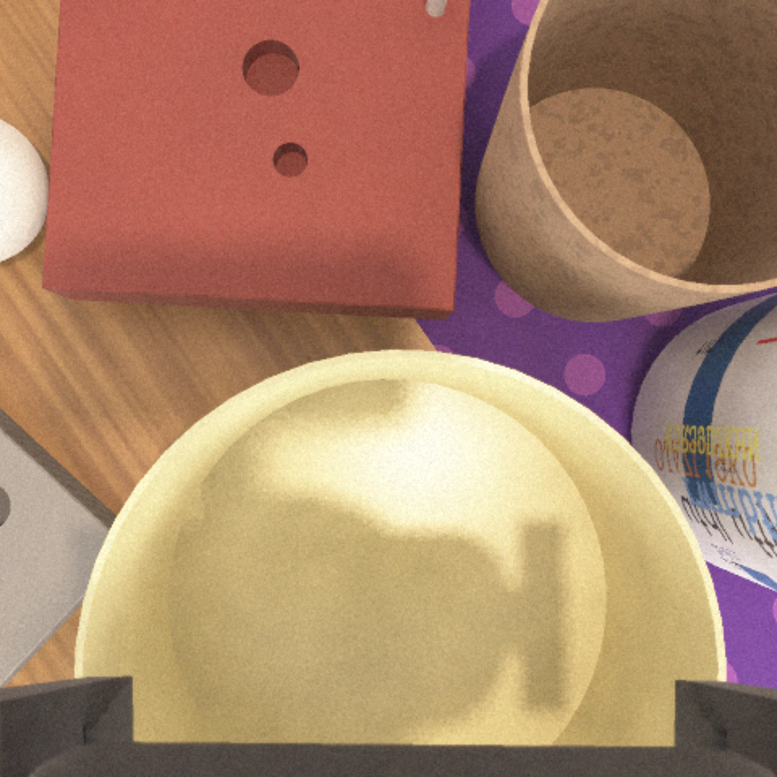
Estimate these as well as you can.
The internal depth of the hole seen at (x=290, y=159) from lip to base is 0.3 inches.
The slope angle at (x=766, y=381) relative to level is 90 deg.
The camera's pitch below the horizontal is 87 deg.
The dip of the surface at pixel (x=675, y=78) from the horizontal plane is 87 deg.
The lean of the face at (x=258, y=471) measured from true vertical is 90 deg.
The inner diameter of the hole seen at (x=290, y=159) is 0.3 inches.
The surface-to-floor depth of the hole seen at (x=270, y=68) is 0.3 inches.
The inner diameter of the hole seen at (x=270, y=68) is 0.6 inches.
